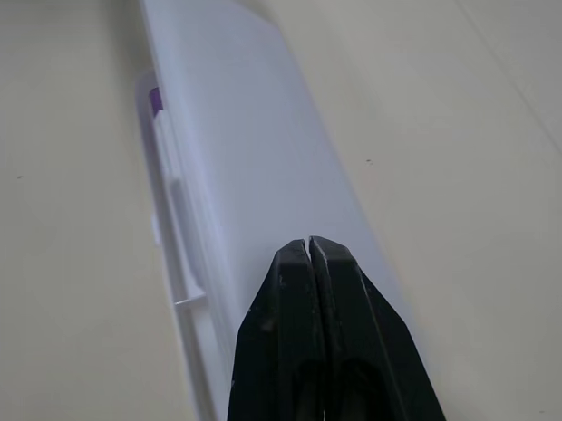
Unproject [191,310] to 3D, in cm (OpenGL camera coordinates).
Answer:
(-4.2, -4.7, -16.5)

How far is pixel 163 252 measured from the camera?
0.575ft

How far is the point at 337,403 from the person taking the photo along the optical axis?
0.061m

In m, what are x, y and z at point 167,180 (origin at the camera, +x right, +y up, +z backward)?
(-0.059, 0.016, -0.186)

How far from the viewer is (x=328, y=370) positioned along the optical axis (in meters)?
0.061

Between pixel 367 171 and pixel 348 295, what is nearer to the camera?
pixel 348 295

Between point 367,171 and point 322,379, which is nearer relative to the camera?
point 322,379

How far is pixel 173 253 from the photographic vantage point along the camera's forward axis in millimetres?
175

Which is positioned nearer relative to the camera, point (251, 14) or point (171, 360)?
point (171, 360)

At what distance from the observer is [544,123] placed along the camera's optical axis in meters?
0.242

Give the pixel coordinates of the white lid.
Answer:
(251,184)

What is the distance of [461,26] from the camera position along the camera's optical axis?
27.3 cm

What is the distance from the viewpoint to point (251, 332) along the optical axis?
6.3cm

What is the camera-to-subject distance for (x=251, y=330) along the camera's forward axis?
0.209 ft

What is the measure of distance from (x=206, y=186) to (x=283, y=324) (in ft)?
0.225

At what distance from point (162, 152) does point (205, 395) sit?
122mm
